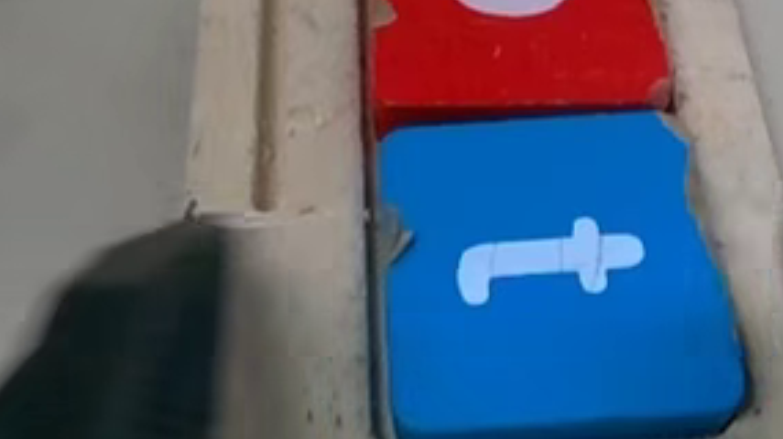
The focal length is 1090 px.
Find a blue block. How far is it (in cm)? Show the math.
Pixel: (581, 330)
Endpoints: (384, 295), (719, 271)
Size in the image = √((719 - 384)² + (295 - 271)²) = 336 px
True size ≈ 2.9 cm
Distance = focal length × true size / size in the image = 1090 × 2.9 / 336 = 9.4 cm
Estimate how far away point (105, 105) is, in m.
0.122
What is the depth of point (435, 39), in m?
0.109
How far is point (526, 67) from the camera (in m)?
0.107
